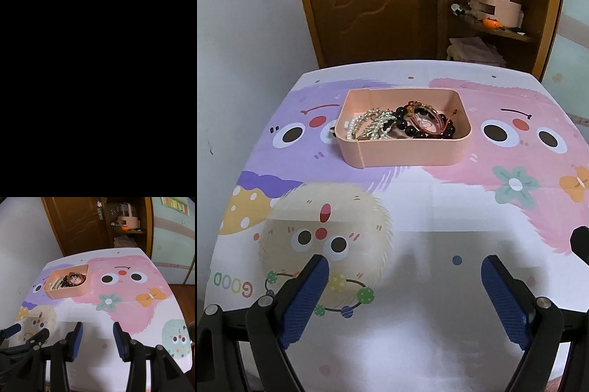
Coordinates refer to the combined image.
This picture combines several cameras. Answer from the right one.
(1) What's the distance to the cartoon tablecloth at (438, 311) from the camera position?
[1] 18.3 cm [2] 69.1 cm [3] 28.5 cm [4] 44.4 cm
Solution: 1
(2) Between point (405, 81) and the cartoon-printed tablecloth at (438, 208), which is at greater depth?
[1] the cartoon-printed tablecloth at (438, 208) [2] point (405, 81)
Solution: 2
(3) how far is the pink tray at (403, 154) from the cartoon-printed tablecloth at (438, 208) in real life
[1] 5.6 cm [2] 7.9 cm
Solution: 2
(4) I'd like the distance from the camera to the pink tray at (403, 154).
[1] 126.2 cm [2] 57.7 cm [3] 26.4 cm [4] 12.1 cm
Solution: 3
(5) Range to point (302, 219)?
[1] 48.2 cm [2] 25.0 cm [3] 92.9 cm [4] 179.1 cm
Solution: 2
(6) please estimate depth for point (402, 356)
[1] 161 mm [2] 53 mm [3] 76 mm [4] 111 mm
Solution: 1
